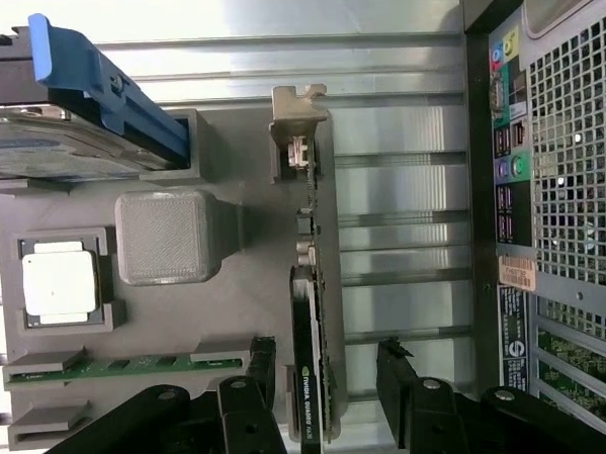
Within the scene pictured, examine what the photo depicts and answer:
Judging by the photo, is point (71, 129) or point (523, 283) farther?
point (523, 283)

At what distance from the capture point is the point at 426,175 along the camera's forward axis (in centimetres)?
26.5

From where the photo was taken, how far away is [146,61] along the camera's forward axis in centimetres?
25.9

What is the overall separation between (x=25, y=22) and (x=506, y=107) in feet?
1.003

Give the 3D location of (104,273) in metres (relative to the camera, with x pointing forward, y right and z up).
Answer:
(0.250, -0.124, -0.029)

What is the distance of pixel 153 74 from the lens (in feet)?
0.851

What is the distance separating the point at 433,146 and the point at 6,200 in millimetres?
278

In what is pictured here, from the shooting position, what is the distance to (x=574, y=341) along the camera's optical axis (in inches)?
7.77

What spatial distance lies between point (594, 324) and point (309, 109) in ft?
0.523

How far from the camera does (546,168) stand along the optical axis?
198 millimetres

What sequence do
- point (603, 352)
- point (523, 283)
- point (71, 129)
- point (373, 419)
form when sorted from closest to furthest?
point (71, 129), point (603, 352), point (523, 283), point (373, 419)

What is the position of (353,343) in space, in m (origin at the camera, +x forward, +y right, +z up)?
(0.269, 0.034, -0.079)

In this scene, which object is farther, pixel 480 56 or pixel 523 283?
pixel 480 56

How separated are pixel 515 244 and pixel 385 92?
126mm

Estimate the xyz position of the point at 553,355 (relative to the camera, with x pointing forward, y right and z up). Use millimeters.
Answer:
(225, 145, -74)

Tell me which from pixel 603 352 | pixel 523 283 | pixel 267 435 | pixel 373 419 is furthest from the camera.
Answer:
pixel 373 419

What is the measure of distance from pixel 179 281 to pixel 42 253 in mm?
171

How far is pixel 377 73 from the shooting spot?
26.2 cm

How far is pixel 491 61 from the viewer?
9.56 inches

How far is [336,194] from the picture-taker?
0.261 m

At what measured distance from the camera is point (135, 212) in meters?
0.118

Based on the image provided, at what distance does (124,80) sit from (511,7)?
205 mm

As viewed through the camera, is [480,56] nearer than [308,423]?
No
